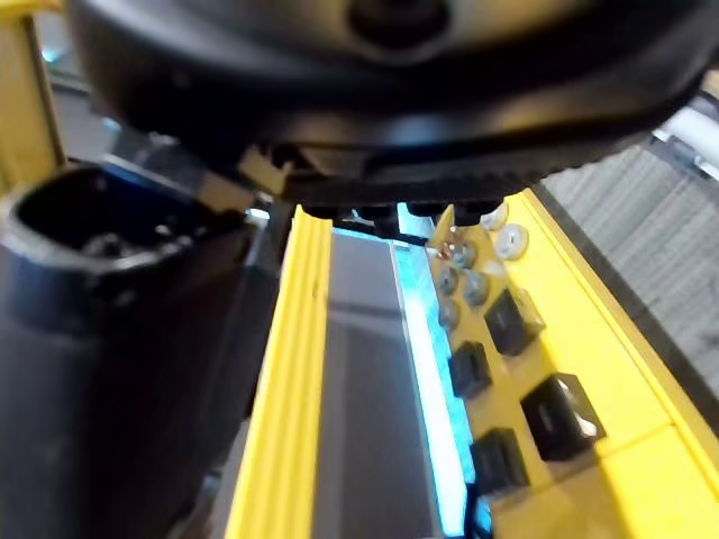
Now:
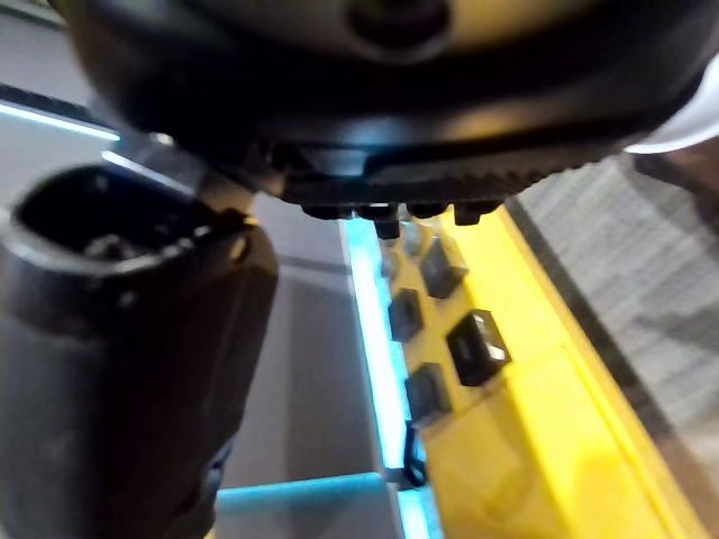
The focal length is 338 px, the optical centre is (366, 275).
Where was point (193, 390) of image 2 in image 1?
on the gripper
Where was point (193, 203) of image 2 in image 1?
on the gripper
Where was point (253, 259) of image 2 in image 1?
on the gripper
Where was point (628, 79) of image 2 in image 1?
on the gripper
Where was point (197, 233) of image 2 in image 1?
on the gripper
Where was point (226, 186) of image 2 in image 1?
on the gripper
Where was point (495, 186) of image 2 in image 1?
on the gripper
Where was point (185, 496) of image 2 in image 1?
on the gripper
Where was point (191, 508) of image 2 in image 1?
on the gripper
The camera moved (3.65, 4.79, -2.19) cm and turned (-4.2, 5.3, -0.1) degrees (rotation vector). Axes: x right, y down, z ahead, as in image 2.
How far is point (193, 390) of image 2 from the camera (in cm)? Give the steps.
Same point in image 1: it moves with the camera, so can't triangulate
Depth ≈ 6.7 cm
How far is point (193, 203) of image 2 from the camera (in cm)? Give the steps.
Same point in image 1: it moves with the camera, so can't triangulate
Depth ≈ 6.0 cm
